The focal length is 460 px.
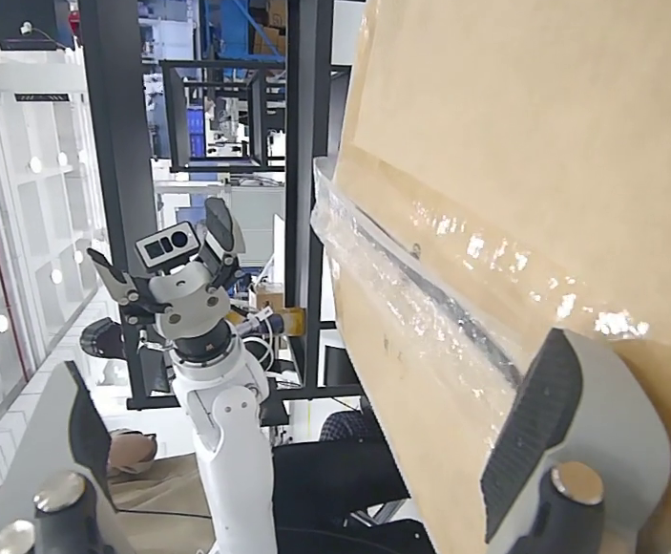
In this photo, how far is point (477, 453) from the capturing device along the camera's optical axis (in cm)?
15.7

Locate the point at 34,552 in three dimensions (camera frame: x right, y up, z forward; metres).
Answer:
(-0.047, -0.043, 0.066)

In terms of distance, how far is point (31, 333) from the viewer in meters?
4.869

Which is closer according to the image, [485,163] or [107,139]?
[485,163]

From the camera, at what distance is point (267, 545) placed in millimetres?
563

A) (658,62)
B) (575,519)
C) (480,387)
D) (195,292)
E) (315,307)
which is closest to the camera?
(575,519)

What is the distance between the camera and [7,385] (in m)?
4.867

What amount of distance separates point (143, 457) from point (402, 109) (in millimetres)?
1129

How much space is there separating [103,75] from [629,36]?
0.733 meters

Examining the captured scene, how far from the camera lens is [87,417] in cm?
9.5

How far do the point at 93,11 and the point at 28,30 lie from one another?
3.011 m

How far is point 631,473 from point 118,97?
0.814 metres

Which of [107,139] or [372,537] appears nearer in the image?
[107,139]

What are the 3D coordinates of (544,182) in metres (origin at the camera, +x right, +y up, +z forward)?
(0.055, 0.024, 0.126)

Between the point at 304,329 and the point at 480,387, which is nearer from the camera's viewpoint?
the point at 480,387

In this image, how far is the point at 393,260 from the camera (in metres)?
0.228

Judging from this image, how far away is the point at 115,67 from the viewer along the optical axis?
71.4 cm

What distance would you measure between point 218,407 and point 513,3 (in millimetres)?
456

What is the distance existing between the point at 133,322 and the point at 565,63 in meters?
0.385

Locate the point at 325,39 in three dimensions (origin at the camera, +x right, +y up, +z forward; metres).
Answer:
(-0.022, 0.357, 0.728)

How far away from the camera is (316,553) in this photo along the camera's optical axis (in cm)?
88.8

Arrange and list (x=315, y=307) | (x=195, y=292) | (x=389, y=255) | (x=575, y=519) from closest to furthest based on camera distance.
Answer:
(x=575, y=519) → (x=389, y=255) → (x=195, y=292) → (x=315, y=307)

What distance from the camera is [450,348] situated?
174mm
